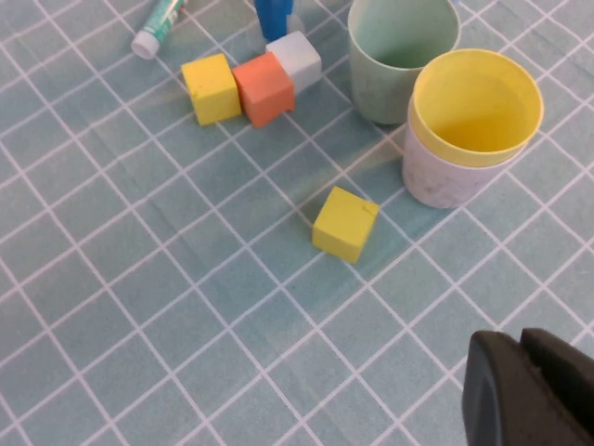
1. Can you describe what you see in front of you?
I see a grey tiled surface with a few yellow, orange and white blocks, some cups, a green-and-white tube, a blue object at the top edge, and part of my dark gripper in the bottom right corner.
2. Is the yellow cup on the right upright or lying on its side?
It is upright, with its open end facing up.
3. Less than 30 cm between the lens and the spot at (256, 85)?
No
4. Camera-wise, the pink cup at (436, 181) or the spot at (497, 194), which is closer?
The pink cup at (436, 181)
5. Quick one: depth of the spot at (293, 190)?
42.7 cm
